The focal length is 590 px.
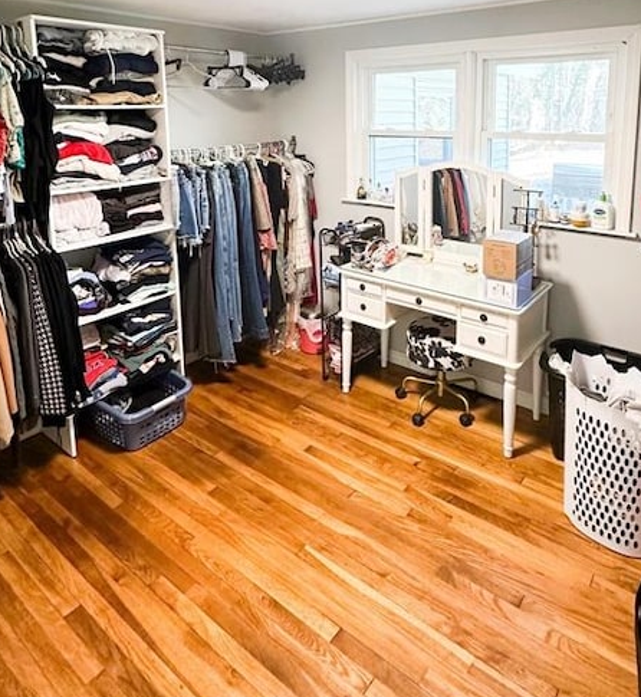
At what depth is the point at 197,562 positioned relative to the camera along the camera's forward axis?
244 centimetres

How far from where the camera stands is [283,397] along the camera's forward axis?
3.66m

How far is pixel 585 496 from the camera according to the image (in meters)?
2.41

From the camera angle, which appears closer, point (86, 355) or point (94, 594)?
point (94, 594)

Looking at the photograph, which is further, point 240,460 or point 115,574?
point 240,460

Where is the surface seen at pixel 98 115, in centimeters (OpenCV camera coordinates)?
(-113, -120, 307)

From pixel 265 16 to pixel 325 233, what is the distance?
1.34 m

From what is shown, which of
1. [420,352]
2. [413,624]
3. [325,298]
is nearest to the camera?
[413,624]

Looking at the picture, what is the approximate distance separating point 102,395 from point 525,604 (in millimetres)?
2208

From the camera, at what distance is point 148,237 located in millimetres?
3397

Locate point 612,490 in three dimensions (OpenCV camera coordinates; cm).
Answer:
(115, 56, 230)

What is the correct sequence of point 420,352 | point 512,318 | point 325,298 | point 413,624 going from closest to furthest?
point 413,624 < point 512,318 < point 420,352 < point 325,298

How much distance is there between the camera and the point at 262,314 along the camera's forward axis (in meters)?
3.86

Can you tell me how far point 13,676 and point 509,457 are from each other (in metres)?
2.17

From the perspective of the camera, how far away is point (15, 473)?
3.05 m

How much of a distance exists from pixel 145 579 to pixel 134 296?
1497 mm

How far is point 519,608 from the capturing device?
2141mm

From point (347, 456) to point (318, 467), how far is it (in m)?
0.17

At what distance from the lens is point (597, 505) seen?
2369mm

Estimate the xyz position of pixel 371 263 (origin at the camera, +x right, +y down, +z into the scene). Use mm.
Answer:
(303, -500, 3422)

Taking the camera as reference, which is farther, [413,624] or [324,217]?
[324,217]

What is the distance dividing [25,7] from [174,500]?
2.44m

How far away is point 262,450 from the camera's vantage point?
3.15 metres
